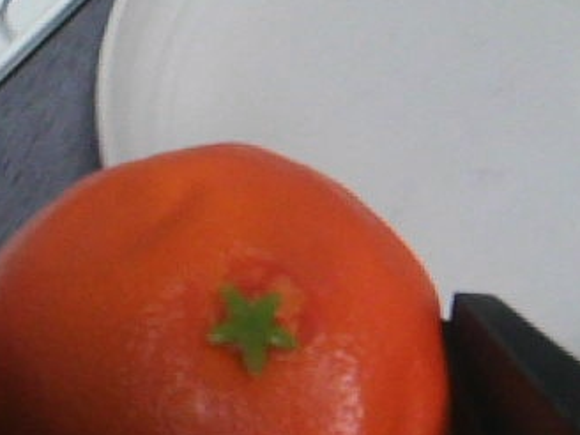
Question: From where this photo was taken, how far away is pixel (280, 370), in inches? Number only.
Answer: 3.8

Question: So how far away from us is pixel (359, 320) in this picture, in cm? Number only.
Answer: 10.2

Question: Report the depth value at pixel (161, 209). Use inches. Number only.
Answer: 4.1

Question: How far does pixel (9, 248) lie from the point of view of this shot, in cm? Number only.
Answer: 10.9

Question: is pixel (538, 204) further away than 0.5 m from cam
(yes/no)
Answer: no

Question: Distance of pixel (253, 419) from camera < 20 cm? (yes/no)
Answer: yes

